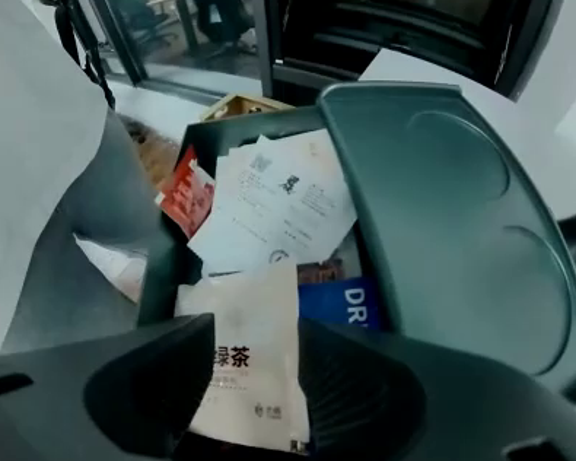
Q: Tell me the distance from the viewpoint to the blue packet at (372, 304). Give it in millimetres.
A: The depth is 117 millimetres.
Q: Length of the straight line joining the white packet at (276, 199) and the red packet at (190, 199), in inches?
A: They're about 2.6 inches apart.
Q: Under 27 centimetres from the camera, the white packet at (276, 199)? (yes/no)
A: Yes.
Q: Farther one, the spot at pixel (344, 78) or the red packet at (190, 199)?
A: the spot at pixel (344, 78)
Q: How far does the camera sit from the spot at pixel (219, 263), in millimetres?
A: The depth is 149 millimetres.
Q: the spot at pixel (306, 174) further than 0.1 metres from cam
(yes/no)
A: Yes.
